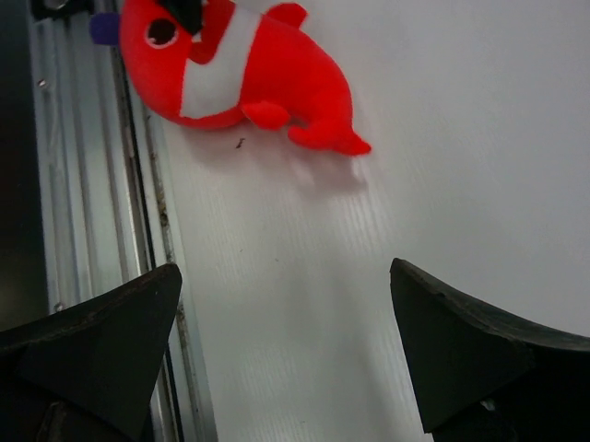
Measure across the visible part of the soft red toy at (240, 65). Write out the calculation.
Physical size ≈ 17.5 cm
Endpoints: (120, 45), (347, 83)
Size in the image = √((347 - 120)² + (83 - 45)²) = 230 px
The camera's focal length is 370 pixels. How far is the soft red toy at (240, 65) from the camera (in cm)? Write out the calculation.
Depth = focal length × physical size / size in the image = 370 × 17.5 / 230 = 28.2 cm
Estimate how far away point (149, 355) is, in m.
0.12
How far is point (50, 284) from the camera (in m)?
0.33
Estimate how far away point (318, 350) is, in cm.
28.5
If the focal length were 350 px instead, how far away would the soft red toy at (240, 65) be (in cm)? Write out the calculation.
Depth = focal length × physical size / size in the image = 350 × 17.5 / 230 = 26.6 cm
